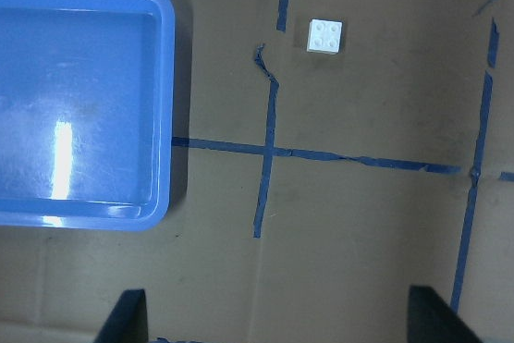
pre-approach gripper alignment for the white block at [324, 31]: right: 7 cm / up: 14 cm
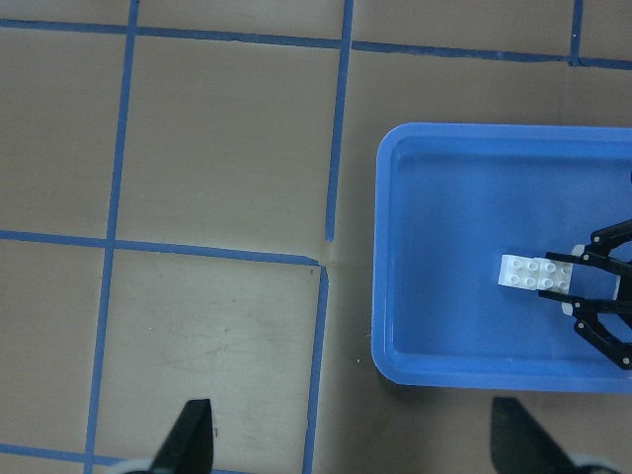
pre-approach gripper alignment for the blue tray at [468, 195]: right: 15 cm / up: 7 cm
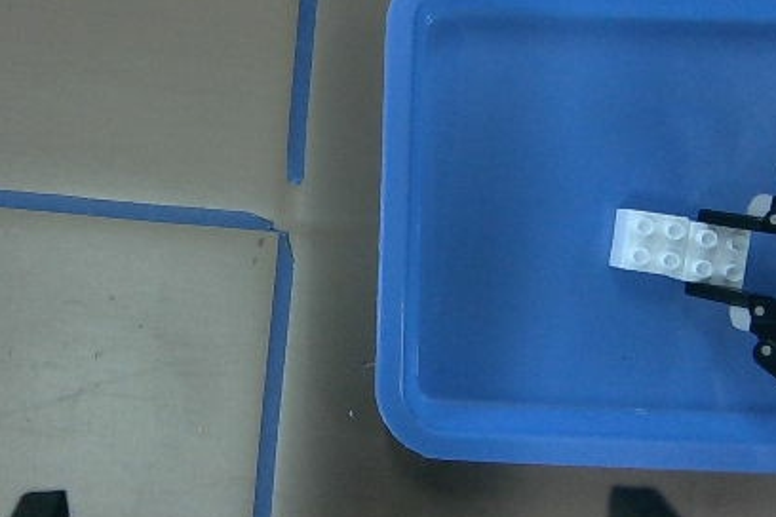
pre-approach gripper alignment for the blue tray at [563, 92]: right: 15 cm / up: 7 cm
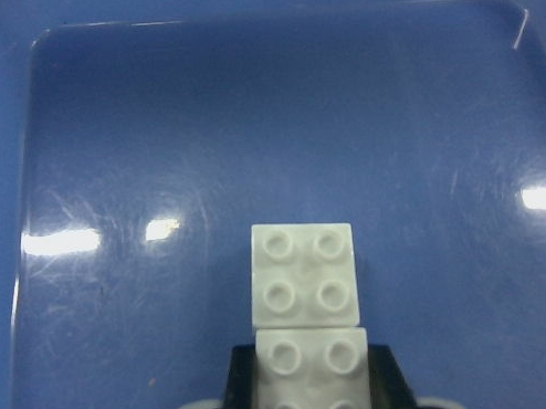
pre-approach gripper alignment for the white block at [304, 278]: left: 0 cm / up: 3 cm
